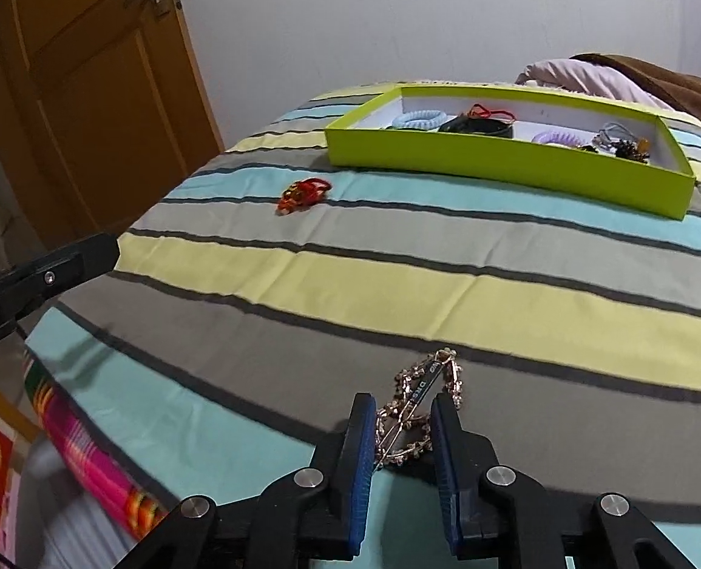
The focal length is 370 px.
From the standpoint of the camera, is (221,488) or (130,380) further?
(130,380)

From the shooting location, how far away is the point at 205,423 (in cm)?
14.0

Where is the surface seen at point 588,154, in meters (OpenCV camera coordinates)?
(0.141, -0.083, 0.184)

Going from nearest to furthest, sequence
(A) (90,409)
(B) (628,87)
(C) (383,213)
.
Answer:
(A) (90,409) → (C) (383,213) → (B) (628,87)

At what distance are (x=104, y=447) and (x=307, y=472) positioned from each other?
0.132 m

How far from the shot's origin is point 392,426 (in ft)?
0.400

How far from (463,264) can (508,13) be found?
1396 millimetres

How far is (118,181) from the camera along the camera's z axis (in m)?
1.097

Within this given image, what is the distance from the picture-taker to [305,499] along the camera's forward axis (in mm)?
69

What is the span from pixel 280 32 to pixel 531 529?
4.715ft

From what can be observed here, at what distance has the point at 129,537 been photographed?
0.109 meters

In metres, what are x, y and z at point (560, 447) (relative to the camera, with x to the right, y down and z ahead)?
(0.069, 0.054, 0.101)

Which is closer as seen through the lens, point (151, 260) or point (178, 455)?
point (178, 455)

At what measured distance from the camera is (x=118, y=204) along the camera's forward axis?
116.3 centimetres

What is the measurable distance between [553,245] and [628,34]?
1687mm

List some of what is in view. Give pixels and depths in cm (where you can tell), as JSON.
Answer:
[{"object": "striped cloth", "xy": [524, 293], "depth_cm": 15.6}, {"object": "orange wooden door", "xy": [93, 63]}]

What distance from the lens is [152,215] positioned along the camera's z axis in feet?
1.084

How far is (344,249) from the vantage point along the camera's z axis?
21.1 cm
